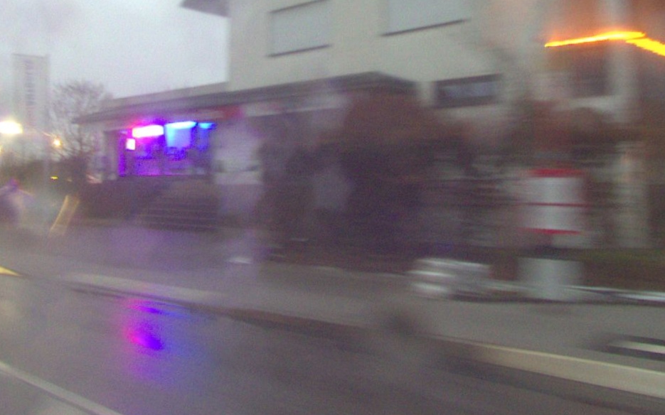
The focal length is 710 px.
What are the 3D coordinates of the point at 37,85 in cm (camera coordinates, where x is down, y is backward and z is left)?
(-421, -2437, 1050)

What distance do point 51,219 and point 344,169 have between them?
1515 cm

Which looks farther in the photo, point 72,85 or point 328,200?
point 72,85

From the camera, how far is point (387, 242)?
13710mm

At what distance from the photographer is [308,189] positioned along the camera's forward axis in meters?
14.9

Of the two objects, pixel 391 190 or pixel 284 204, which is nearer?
pixel 391 190

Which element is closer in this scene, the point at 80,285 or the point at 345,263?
the point at 80,285

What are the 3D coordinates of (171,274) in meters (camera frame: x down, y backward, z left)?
(1.14, -12.31, 2.83)

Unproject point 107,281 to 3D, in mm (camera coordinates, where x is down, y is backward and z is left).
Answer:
(1224, -11945, 3850)

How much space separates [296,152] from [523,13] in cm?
605

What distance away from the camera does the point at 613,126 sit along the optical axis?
1136cm

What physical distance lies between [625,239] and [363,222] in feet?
15.6

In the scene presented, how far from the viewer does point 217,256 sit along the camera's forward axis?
15183 millimetres

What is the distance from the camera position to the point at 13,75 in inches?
939

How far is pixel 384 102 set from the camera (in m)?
13.9

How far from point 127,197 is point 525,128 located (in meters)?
15.9

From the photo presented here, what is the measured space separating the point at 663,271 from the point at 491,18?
7.45m

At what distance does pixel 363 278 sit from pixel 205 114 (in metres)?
11.2

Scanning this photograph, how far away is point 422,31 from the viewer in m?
17.5

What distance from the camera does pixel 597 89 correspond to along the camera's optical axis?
593 inches

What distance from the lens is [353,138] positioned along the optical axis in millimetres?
13067

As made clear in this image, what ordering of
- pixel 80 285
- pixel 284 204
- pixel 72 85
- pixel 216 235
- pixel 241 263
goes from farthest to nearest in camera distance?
pixel 72 85 > pixel 216 235 > pixel 284 204 > pixel 241 263 > pixel 80 285

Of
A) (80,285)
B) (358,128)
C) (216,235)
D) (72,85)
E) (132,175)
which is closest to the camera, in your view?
(80,285)
